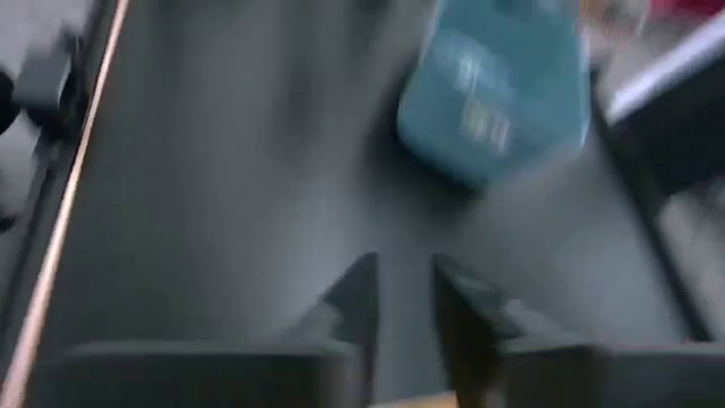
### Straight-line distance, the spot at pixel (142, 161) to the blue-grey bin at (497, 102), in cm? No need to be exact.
around 31 centimetres

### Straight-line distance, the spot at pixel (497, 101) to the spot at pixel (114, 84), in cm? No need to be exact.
around 34 centimetres

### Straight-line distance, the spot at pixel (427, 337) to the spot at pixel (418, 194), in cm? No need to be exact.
around 15 centimetres

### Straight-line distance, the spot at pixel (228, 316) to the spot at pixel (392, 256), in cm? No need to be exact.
around 15 centimetres

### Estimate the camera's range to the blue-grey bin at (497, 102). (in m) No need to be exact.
around 0.33 metres

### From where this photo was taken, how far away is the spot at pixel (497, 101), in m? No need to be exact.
around 0.33 metres

